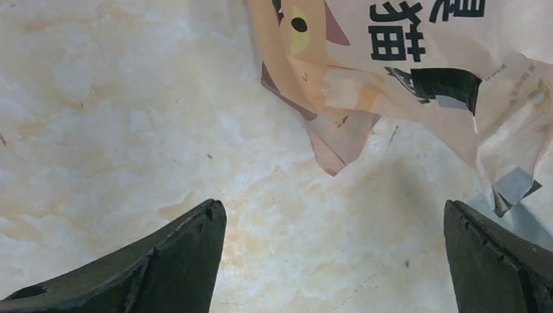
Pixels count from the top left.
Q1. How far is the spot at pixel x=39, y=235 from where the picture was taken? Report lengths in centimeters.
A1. 33.7 centimeters

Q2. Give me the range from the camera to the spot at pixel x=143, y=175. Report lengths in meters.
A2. 0.344 meters

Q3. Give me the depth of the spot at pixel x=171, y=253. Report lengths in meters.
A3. 0.106 meters

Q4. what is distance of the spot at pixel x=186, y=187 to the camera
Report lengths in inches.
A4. 13.8 inches

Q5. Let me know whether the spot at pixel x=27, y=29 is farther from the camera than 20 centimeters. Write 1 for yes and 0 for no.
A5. 1

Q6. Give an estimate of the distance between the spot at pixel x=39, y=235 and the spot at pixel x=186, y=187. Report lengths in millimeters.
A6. 107 millimeters

